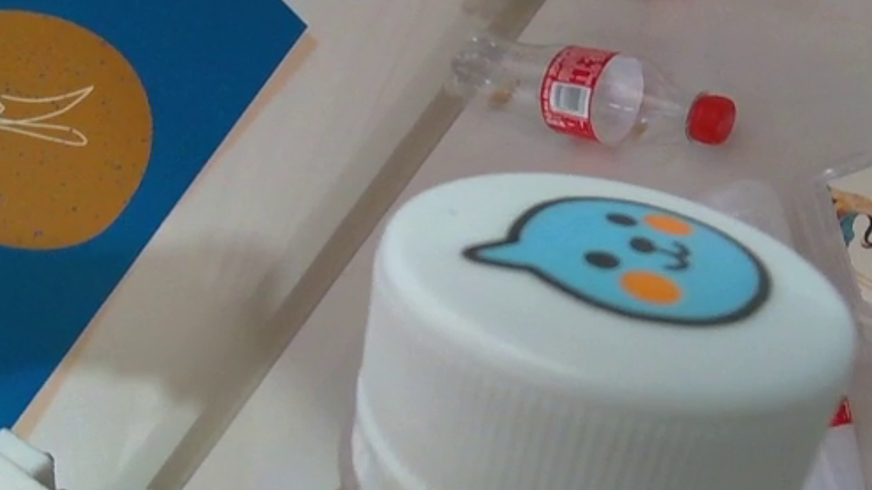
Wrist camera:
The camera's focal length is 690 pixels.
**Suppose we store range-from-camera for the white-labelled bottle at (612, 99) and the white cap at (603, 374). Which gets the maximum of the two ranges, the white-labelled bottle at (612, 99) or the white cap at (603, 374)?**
The white-labelled bottle

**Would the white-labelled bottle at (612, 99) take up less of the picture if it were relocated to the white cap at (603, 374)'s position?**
No

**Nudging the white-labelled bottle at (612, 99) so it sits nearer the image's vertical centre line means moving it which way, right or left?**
Left

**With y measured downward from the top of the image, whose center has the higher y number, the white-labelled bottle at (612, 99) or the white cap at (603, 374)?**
The white cap

